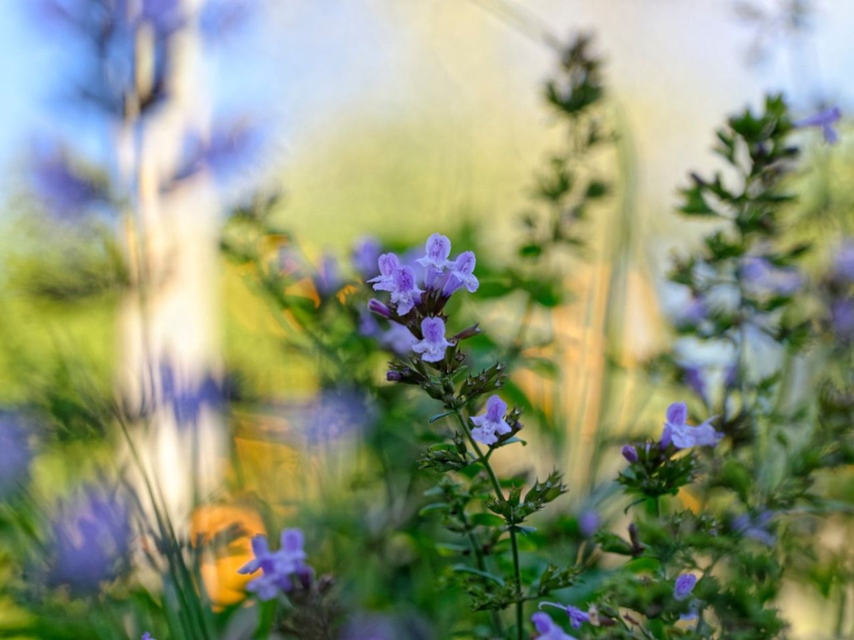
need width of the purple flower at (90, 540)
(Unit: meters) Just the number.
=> 0.04
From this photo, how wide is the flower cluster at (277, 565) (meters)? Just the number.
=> 0.02
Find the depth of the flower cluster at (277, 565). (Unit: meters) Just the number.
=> 0.38
